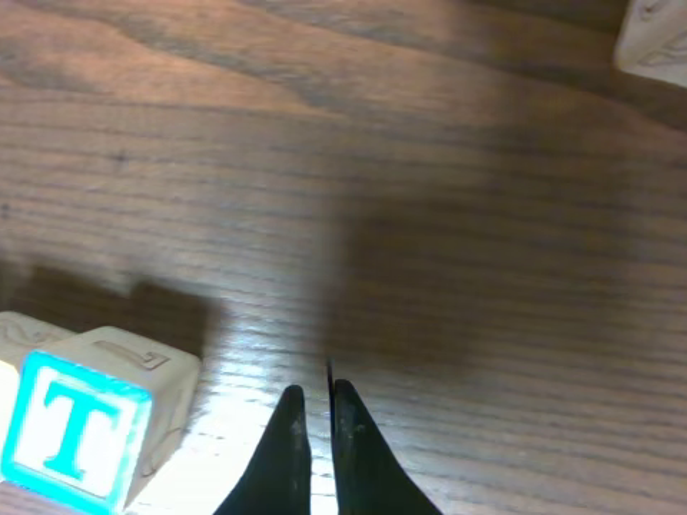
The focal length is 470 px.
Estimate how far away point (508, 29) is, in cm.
11.5
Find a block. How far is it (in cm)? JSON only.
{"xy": [106, 381], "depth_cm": 9.8}
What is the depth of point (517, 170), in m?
0.116
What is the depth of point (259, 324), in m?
0.124
